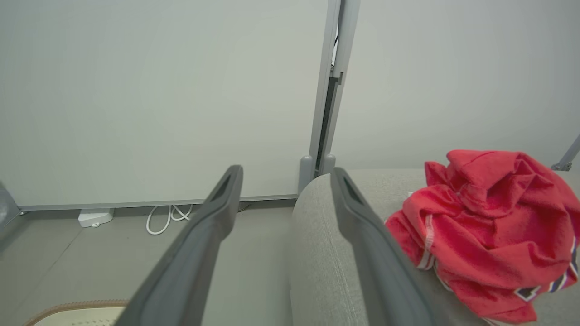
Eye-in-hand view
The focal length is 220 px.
Question: Who's closer to the camera, the clothing at <489, 226> or pixel <209, 83>? Reply in plain English.
Answer: Looking at the clothing at <489, 226> and pixel <209, 83>, what sits nearer the lens is the clothing at <489, 226>.

Question: Which has the lower depth value, pixel <92, 257> or pixel <448, 309>? Reply in plain English.
Answer: Between pixel <92, 257> and pixel <448, 309>, the one closer to the camera is pixel <448, 309>.

Question: Tell me the distance between the camera and pixel <482, 289>. Roughly is fine. Reply in plain English.
Answer: The distance from the camera to pixel <482, 289> is 186 millimeters.

Question: Please report the distance between the lens and pixel <259, 143>. Roughly is fine. Reply in plain English.
Answer: Seen from the camera, pixel <259, 143> lies at a depth of 664 millimeters.

Question: Give me the range from the camera to pixel <142, 252>. Roughly is fine. Reply in plain English.
Answer: From the viewpoint of this photo, pixel <142, 252> is 641 millimeters away.

